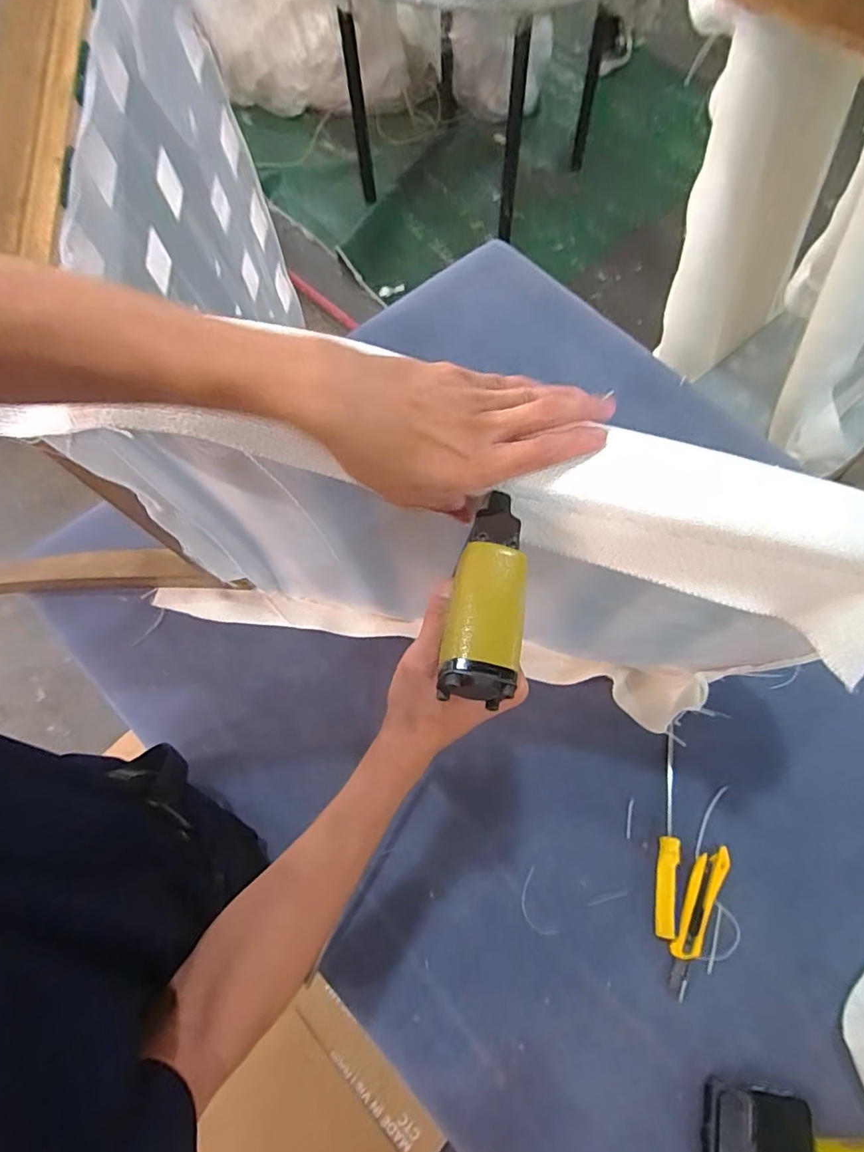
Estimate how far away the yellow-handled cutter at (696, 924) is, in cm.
64.4
